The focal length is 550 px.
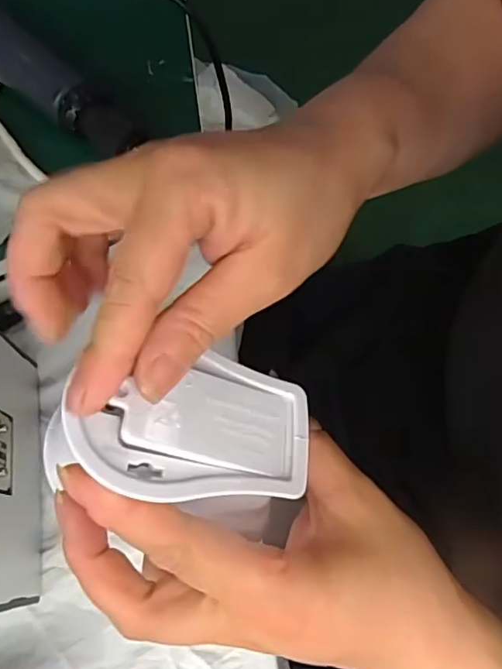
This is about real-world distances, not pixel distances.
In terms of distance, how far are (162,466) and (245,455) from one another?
30 mm

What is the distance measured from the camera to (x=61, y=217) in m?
0.181

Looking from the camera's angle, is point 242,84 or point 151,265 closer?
point 151,265

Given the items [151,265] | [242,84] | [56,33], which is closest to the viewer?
[151,265]

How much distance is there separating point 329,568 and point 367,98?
0.183 meters

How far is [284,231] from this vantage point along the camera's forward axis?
0.186 metres

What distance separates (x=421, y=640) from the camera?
20.7cm

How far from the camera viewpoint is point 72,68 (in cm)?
38.3

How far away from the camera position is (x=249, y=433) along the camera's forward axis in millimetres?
205

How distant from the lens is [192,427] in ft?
0.641

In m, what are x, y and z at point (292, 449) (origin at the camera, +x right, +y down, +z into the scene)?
(0.015, 0.042, 0.209)

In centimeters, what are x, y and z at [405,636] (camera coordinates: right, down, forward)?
(5.4, 10.7, 20.6)

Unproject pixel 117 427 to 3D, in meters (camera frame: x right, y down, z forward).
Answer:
(-0.046, 0.032, 0.191)

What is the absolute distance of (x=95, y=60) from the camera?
40.0cm

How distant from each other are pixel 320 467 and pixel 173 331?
8.5 centimetres

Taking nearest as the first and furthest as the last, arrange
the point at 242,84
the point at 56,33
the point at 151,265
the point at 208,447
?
the point at 151,265 → the point at 208,447 → the point at 56,33 → the point at 242,84

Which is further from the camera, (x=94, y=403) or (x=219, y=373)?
(x=219, y=373)

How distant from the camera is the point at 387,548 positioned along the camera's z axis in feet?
0.683

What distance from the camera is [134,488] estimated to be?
181mm

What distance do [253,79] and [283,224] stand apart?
0.737 meters

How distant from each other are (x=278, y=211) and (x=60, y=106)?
9.90 inches

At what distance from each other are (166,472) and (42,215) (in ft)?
0.315

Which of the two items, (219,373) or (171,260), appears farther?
(219,373)
